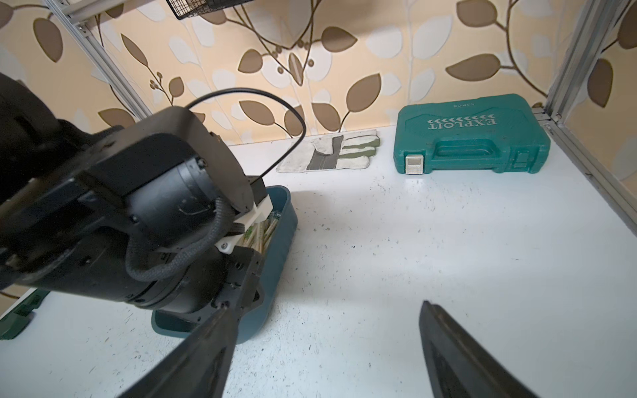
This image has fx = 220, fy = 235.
Question: Seen from the camera, which is farther off, the spot at pixel (x=300, y=51) or the spot at pixel (x=285, y=289)? Answer in JSON.
Answer: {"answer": "spot at pixel (x=300, y=51)"}

Question: how far is it the spot at pixel (x=511, y=383) to the spot at pixel (x=456, y=97)
(Unit: centimetres) Answer in JSON.
Answer: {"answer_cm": 61.0}

Question: When you look at this picture and think about how far things are from the camera, which would you say is nearer, the spot at pixel (x=456, y=97) or the spot at pixel (x=74, y=193)? Answer in JSON.
Answer: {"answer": "spot at pixel (x=74, y=193)"}

Question: At what distance from the camera does the spot at pixel (x=284, y=273) appear? (Unit: centimetres) Answer in JSON.
Answer: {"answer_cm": 37.1}

Question: please estimate depth for the spot at pixel (x=305, y=353)
(Unit: centimetres) Answer in JSON.
Answer: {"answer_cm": 28.4}

Question: From where this photo was taken, how far away is the spot at pixel (x=511, y=383)? (Unit: centimetres) Answer in JSON.
Answer: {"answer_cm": 6.0}

Question: Work out how far the spot at pixel (x=74, y=193) is from the spot at pixel (x=305, y=353). (Unit: centimetres) Answer in JSON.
Answer: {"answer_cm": 27.9}

